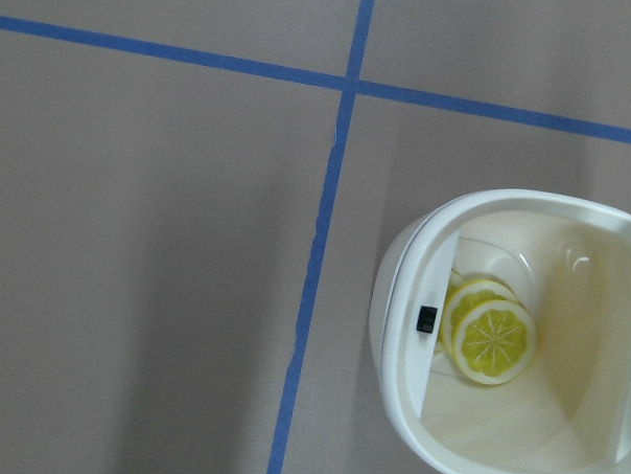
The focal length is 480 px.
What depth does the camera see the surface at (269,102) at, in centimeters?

I'd estimate 35.0 cm.

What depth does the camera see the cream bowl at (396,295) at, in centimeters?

I'd estimate 21.6 cm.

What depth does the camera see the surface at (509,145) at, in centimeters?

I'd estimate 34.5 cm.

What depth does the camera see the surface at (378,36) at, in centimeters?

I'd estimate 34.9 cm.

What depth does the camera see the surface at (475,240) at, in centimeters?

I'd estimate 34.0 cm.

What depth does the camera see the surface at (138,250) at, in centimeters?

I'd estimate 35.2 cm.

